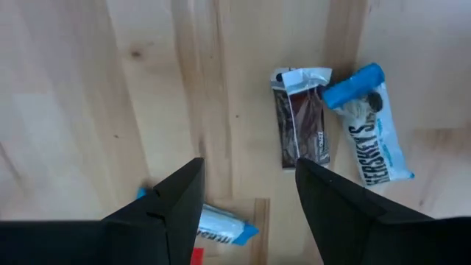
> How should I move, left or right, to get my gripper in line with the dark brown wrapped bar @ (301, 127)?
Right
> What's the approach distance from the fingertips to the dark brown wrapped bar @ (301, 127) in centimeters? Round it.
~3cm
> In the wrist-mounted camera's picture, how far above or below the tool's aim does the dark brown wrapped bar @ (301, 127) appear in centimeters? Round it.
1cm up
